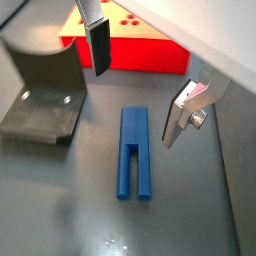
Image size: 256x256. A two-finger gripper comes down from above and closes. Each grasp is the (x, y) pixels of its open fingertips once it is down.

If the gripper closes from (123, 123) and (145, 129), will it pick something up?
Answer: No

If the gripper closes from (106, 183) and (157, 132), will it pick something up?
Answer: Yes

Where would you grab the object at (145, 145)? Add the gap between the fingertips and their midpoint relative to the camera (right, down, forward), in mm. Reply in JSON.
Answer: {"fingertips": [[111, 150], [157, 150]], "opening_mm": 62, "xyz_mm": [12, 23, 211]}

